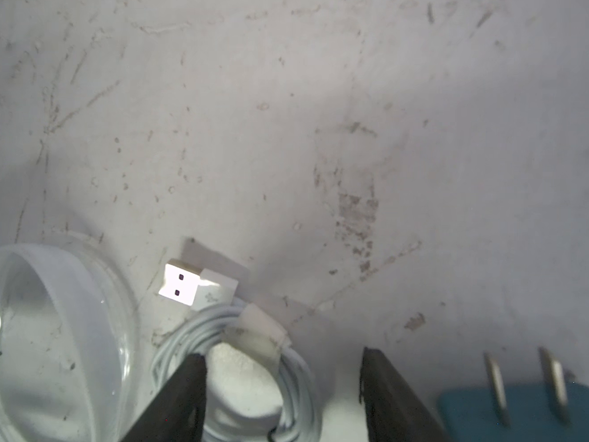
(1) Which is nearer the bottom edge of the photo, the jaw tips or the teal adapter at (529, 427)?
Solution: The teal adapter at (529, 427).
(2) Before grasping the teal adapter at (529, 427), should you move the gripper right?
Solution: Yes.
